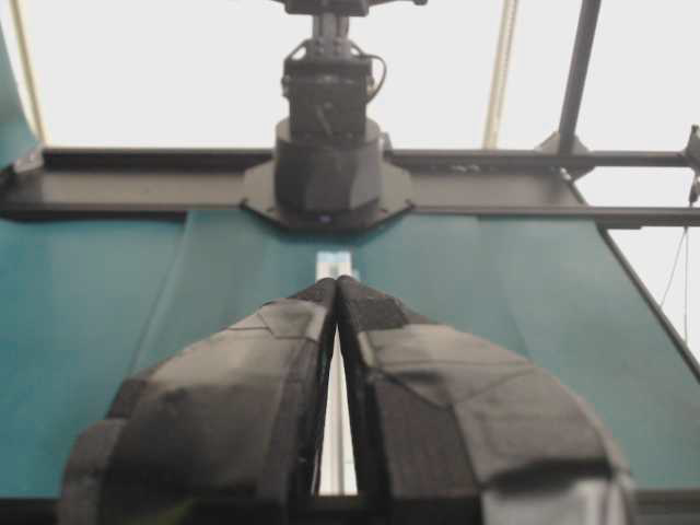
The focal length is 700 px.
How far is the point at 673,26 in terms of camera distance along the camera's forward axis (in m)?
0.94

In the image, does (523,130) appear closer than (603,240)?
No

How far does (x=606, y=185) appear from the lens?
809mm

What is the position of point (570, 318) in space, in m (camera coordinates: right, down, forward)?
(0.192, 0.050, 0.574)

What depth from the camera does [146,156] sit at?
84.5cm

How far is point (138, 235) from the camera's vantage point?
2.268ft

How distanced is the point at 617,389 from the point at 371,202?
32.2cm

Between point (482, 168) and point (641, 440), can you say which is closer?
point (641, 440)

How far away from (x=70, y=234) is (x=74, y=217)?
0.110ft

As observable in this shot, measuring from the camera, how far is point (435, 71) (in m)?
1.02

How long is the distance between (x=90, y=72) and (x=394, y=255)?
1.846 feet

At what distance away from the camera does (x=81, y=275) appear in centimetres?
62.7

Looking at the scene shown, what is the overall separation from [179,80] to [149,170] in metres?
0.20

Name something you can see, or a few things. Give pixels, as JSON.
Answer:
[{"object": "rail", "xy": [334, 264]}]

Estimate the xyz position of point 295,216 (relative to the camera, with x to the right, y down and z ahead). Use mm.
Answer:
(-42, -42, 704)

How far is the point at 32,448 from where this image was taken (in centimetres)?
44.8

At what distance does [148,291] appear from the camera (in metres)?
0.61

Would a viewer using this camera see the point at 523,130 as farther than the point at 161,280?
Yes
